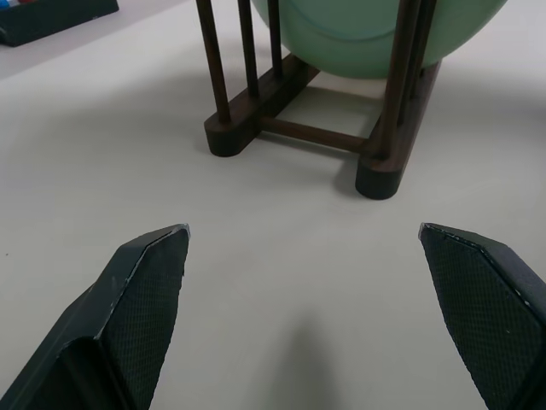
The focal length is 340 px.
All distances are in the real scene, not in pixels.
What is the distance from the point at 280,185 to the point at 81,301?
14.7cm

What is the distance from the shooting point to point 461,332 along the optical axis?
8.1cm

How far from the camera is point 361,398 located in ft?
0.371

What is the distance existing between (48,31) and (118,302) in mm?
558

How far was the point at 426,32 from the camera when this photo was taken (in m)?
0.195

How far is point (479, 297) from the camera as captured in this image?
7.4cm

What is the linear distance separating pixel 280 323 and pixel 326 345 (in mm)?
20

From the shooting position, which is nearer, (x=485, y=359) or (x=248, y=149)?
(x=485, y=359)

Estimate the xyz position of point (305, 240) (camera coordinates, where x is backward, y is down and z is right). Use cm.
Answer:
(-16.7, 1.7, 1.6)

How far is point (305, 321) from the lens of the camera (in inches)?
5.32

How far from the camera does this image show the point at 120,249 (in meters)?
0.075

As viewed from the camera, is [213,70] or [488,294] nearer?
[488,294]

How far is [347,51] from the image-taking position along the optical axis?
0.236 meters

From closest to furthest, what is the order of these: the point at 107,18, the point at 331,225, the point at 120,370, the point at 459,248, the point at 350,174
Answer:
the point at 120,370, the point at 459,248, the point at 331,225, the point at 350,174, the point at 107,18

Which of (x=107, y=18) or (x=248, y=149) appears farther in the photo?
(x=107, y=18)

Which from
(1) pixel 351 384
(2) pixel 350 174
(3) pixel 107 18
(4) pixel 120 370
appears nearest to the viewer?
(4) pixel 120 370

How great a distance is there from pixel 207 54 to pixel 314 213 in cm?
11.0

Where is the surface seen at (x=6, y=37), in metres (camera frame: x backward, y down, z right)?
(-0.432, -0.220, -0.348)

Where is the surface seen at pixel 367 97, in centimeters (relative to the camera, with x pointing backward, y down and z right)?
(-27.0, -8.7, 7.5)

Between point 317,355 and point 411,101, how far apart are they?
177mm

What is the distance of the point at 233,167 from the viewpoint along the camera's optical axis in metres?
0.216

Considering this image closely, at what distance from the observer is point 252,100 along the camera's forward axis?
241 mm

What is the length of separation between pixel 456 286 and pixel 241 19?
0.648 feet
